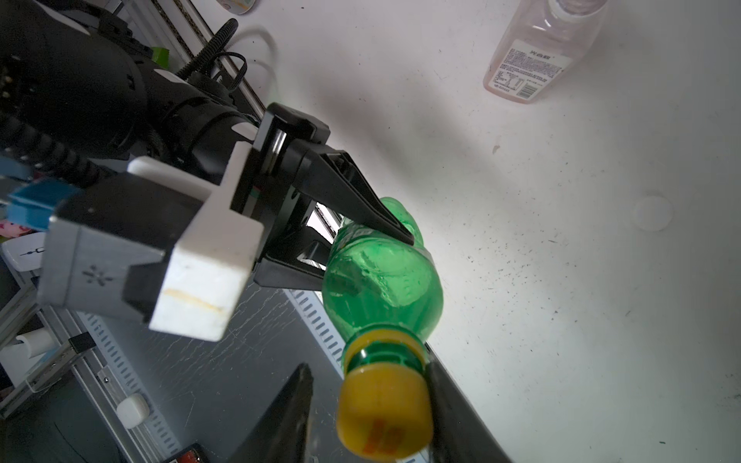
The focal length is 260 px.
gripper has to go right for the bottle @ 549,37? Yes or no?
yes

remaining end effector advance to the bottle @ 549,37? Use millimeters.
roughly 188 millimeters

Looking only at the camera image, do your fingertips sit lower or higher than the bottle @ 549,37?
lower

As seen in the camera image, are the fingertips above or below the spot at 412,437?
above

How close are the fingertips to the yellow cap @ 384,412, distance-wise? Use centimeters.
roughly 2.4 centimeters

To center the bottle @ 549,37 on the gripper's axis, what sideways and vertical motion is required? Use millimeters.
right by 143 millimeters, then up by 123 millimeters

